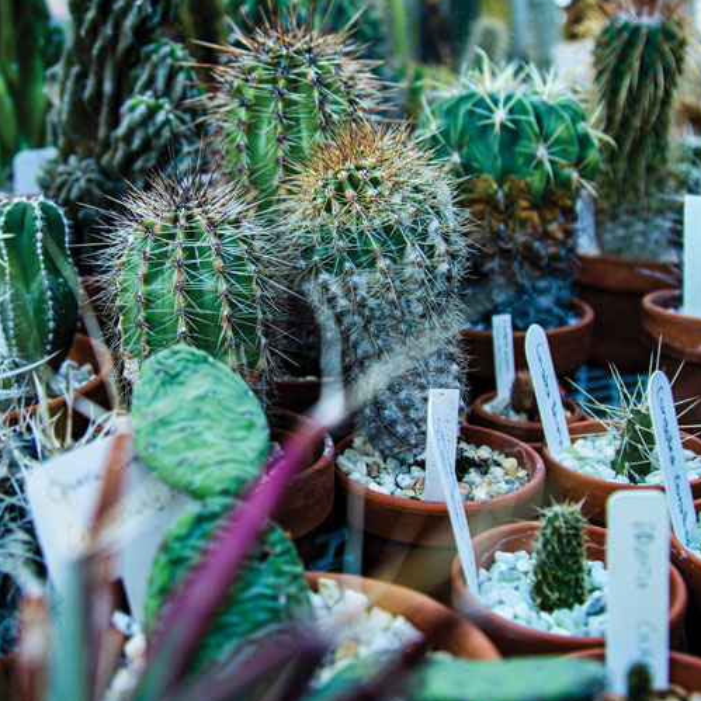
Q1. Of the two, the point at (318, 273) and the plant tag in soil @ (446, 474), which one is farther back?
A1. the point at (318, 273)

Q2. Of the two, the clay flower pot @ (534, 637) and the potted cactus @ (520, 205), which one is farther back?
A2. the potted cactus

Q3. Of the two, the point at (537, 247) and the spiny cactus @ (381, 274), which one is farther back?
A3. the point at (537, 247)

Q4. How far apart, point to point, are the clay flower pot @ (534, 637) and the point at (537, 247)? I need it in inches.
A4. 12.2 in

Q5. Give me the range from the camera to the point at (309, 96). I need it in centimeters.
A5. 56.7 cm

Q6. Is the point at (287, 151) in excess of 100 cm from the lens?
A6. no

